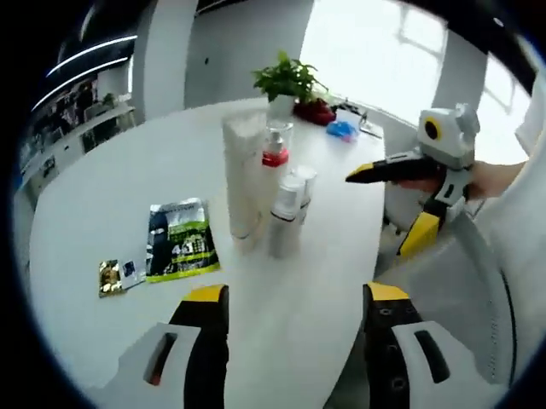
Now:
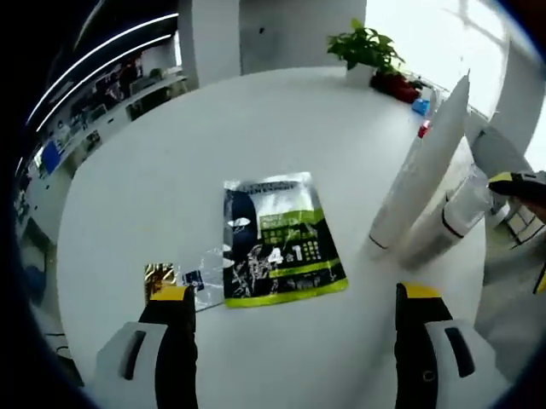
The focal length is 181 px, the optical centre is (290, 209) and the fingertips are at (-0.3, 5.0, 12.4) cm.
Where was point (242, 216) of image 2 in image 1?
[160, 227]
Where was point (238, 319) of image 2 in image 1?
[153, 289]
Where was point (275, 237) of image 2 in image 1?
[177, 238]
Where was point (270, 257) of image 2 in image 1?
[173, 251]
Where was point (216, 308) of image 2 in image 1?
[140, 283]
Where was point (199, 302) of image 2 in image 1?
[131, 281]
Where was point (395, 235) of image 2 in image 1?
[249, 229]
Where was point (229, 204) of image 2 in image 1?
[152, 220]
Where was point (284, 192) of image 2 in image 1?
[186, 211]
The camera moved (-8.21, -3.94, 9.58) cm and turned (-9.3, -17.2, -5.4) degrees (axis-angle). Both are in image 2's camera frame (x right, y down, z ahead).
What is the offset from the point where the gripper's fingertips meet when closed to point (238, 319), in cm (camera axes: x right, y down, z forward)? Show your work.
Same point in image 1: (153, 289)
Lens distortion: too large to triangulate
Estimated depth ≈ 13.7 cm
Right of the camera ≈ -4.7 cm
Down from the camera ≈ 9.9 cm
Offset = (right, down, depth) − fingertips = (-4.7, 9.9, 13.7) − (-0.3, 5.0, 12.4) = (-4.4, 4.9, 1.3) cm
Is that point where the fingertips would close? no
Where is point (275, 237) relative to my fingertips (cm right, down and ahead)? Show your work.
Same point in image 1: (177, 238)
Lens distortion: too large to triangulate
Estimated depth ≈ 18.8 cm
Right of the camera = (x − centre x) × depth / focal length = (275 − 290) × 18.8 / 181 = -1.6 cm
Down from the camera = (y − centre y) × depth / focal length = (237 − 209) × 18.8 / 181 = 2.9 cm
Offset = (right, down, depth) − fingertips = (-1.6, 2.9, 18.8) − (-0.3, 5.0, 12.4) = (-1.3, -2.1, 6.4) cm
Is that point where the fingertips would close? no
